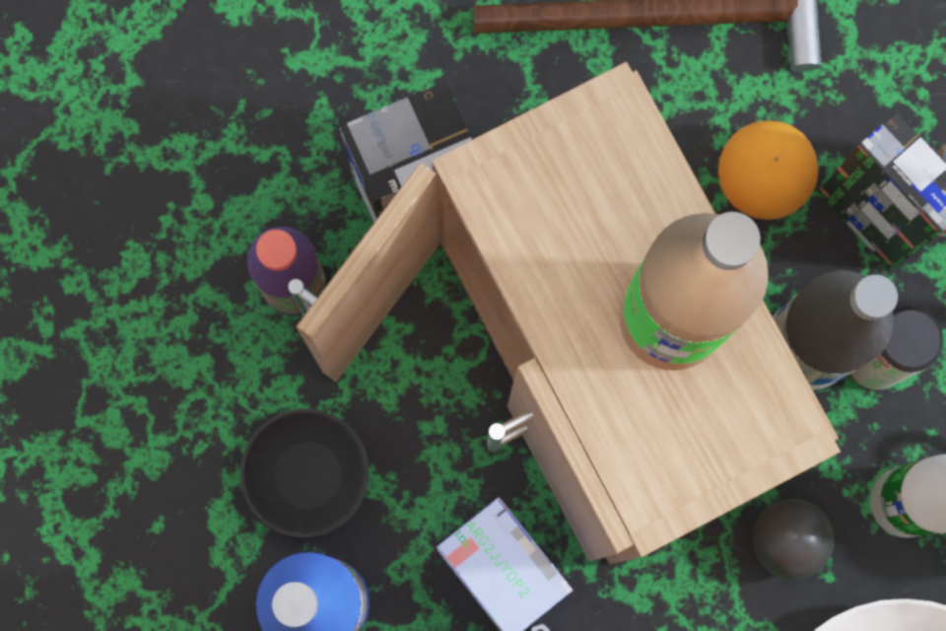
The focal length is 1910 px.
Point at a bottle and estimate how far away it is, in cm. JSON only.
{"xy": [838, 324], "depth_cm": 140.8}
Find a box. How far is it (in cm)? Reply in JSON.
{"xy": [891, 191], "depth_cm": 150.5}
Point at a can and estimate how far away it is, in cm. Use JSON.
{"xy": [904, 350], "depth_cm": 150.6}
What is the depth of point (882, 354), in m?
1.508
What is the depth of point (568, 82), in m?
1.673
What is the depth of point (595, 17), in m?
1.657
